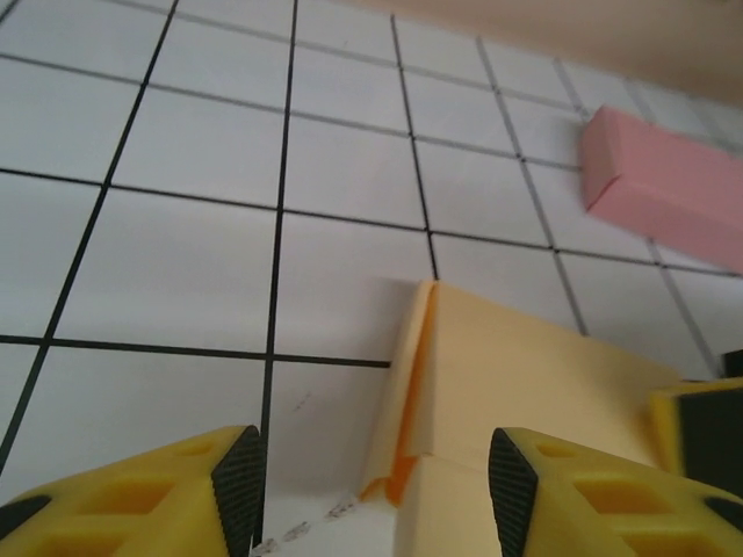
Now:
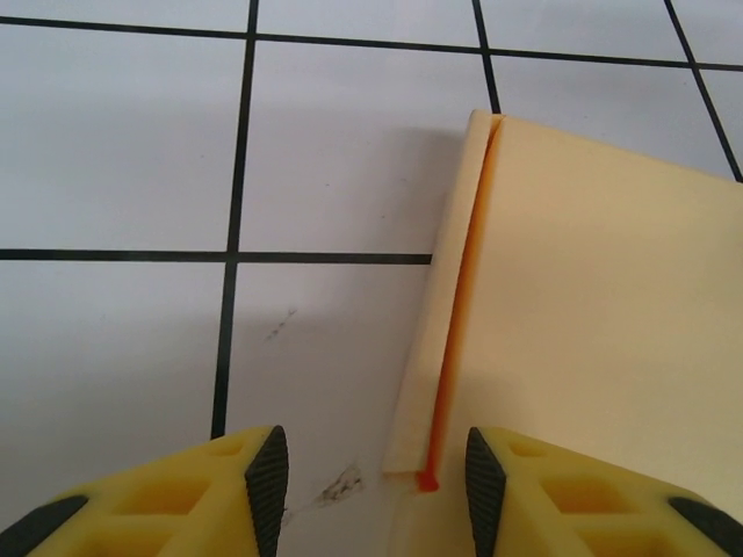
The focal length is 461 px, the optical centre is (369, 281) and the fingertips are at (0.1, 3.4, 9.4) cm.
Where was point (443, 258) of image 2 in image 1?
[404, 365]
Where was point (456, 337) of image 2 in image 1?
[413, 410]
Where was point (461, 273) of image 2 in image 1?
[415, 374]
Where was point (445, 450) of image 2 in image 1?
[411, 474]
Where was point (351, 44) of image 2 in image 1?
[344, 221]
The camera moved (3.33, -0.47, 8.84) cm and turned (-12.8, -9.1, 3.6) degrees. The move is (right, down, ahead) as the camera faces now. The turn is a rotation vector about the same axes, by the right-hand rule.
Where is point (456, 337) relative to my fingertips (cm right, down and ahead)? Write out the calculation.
In image 1: (413, 410)
Lens distortion: small
Corrected for the turn = (413, 410) rotated by (12.8, 9.1, -3.6) degrees = (491, 301)
Shift in y = 301 - 337 = -36 px
Pixels from centre = 301 - 281 = 20 px
Depth = (focal length · move down - pixels from centre · move ahead) / shift = (461 · (-0.47) - 20 · 8.84) / (-36) = (-216.67 - 176.8) / (-36) = -393.47 / (-36) = 10.9 cm
Right of the camera = (x - centre x) · depth / focal length = (456 - 369) · 10.9 / 461 = 2.1 cm
Down from the camera = (y - centre y) · depth / focal length = (337 - 281) · 10.9 / 461 = 1.3 cm
From the fingertips = (right, down, depth) - fingertips = (2.1, 1.3, 10.9) - (0.1, 3.4, 9.4) = (2.0, -2.1, 1.5) cm
Between the fingers? no
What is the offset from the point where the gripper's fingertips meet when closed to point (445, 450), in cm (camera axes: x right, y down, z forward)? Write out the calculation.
In image 1: (411, 474)
Lens distortion: small
Corrected for the turn = (411, 474) rotated by (12.8, 9.1, -3.6) degrees = (490, 360)
Shift in y = 360 - 450 = -90 px
Pixels from centre = 360 - 281 = 79 px
Depth = (focal length · move down - pixels from centre · move ahead) / shift = (461 · (-0.47) - 79 · 8.84) / (-90) = (-216.67 - 698.36) / (-90) = -915.03 / (-90) = 10.2 cm
Right of the camera = (x - centre x) · depth / focal length = (445 - 369) · 10.2 / 461 = 1.7 cm
Down from the camera = (y - centre y) · depth / focal length = (450 - 281) · 10.2 / 461 = 3.7 cm
From the fingertips = (right, down, depth) - fingertips = (1.7, 3.7, 10.2) - (0.1, 3.4, 9.4) = (1.6, 0.3, 0.8) cm
Between the fingers? maybe
